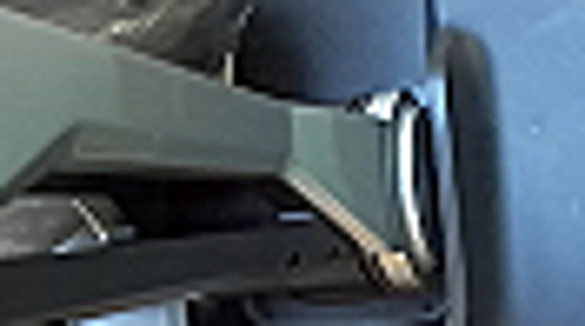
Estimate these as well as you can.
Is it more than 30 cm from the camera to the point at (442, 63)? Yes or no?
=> yes
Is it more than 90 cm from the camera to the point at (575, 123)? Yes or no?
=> no
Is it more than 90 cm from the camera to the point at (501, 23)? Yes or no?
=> no
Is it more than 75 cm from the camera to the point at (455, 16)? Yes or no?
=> no
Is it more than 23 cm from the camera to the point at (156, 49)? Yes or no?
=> yes
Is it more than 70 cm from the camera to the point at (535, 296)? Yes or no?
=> no
